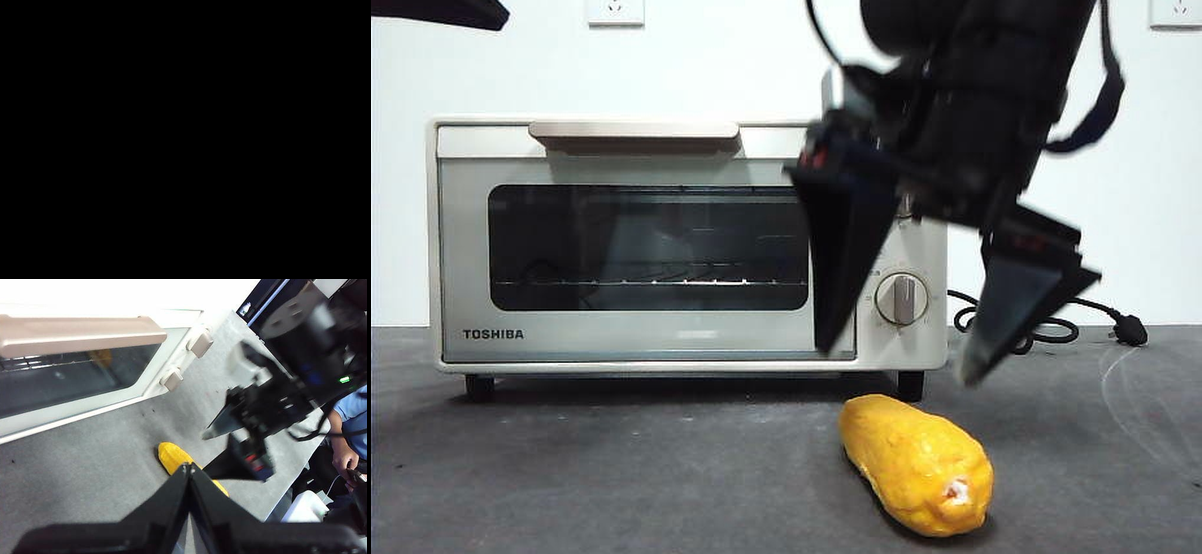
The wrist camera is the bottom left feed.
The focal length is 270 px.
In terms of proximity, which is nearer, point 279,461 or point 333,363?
point 333,363

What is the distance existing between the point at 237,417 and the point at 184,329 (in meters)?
0.13

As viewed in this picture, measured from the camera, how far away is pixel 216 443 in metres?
0.49

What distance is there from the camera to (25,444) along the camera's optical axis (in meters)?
0.31

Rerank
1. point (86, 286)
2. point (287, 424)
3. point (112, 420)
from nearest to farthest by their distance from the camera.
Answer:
point (86, 286) < point (287, 424) < point (112, 420)

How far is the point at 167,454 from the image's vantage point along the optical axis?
383 millimetres

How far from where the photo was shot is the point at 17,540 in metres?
0.26

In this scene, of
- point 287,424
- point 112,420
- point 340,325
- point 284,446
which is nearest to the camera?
point 340,325

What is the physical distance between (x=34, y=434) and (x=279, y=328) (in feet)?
0.97

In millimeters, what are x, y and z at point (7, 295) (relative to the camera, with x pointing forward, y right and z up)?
(152, -99, 68)

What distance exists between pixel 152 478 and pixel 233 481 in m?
0.16

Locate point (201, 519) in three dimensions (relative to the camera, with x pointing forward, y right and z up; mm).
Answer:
(88, 6, -34)

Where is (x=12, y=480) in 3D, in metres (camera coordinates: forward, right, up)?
(0.285, -0.179, -0.067)

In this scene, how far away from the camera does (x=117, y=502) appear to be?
0.33 m

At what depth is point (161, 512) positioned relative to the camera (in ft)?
0.27

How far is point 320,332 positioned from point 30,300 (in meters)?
0.22

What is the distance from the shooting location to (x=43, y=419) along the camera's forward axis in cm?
29.2

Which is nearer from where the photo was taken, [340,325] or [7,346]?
[7,346]

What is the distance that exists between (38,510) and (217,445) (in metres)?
0.30

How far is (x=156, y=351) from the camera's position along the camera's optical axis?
316 mm

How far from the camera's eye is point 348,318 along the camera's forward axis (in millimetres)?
250

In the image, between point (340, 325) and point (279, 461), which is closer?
point (340, 325)

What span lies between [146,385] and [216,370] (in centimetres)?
30.0
